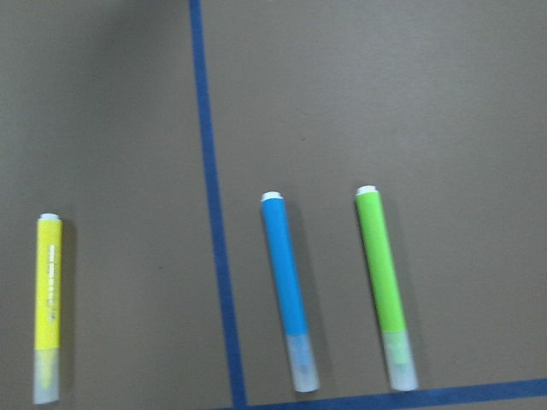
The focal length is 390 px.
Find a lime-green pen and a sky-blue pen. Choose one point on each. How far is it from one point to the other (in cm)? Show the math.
Lime-green pen: at (399, 360), depth ≈ 24.8 cm
Sky-blue pen: at (291, 307), depth ≈ 26.0 cm
Difference in the image plane ≈ 7.4 cm
Depth difference = 26.0 − 24.8 = 1.2 cm
Distance = √(difference in the image plane² + depth difference²) = √(7.4² + 1.2²) = 7.5 cm
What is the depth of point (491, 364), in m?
0.250
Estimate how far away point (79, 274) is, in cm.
29.6
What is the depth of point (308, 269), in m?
0.277
